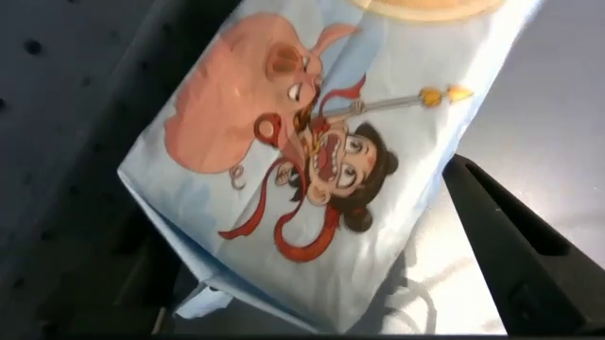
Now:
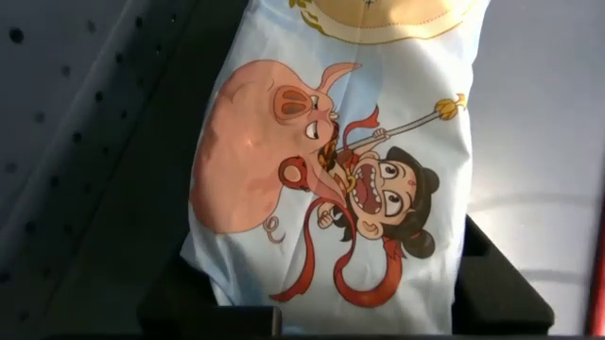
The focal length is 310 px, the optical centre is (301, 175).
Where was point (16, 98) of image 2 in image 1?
[62, 51]
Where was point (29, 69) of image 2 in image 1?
[76, 22]
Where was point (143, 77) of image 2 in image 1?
[187, 45]
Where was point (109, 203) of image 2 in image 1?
hidden
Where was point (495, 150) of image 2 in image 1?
[574, 145]
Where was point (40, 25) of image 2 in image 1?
out of view
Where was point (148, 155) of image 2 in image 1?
hidden
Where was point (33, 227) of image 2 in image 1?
[72, 186]
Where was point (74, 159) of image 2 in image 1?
[114, 122]
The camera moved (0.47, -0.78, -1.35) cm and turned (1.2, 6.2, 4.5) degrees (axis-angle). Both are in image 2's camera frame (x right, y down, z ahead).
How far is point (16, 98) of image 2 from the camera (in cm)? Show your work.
Match in image 1: (62, 51)
Lens distortion: small
With the camera's turn undone = (62, 51) rotated by (-1.2, -6.2, -4.5) degrees = (-4, 69)
Parallax in y = 69 − 98 = -29 px
Pixels from centre = 69 − 175 = -106 px
Depth = (focal length × move down − pixels from centre × move ahead) ÷ parallax = (310 × (-0.78) − (-106) × (-1.35)) ÷ (-29) = (-241.8 − 143.1) ÷ (-29) = -384.9 ÷ (-29) = 13.3 cm
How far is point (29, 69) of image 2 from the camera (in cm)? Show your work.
Match in image 1: (76, 22)
Lens distortion: small
With the camera's turn undone = (76, 22) rotated by (-1.2, -6.2, -4.5) degrees = (10, 37)
Parallax in y = 37 − 69 = -32 px
Pixels from centre = 37 − 175 = -138 px
Depth = (focal length × move down − pixels from centre × move ahead) ÷ parallax = (310 × (-0.78) − (-138) × (-1.35)) ÷ (-32) = (-241.8 − 186.3) ÷ (-32) = -428.1 ÷ (-32) = 13.4 cm
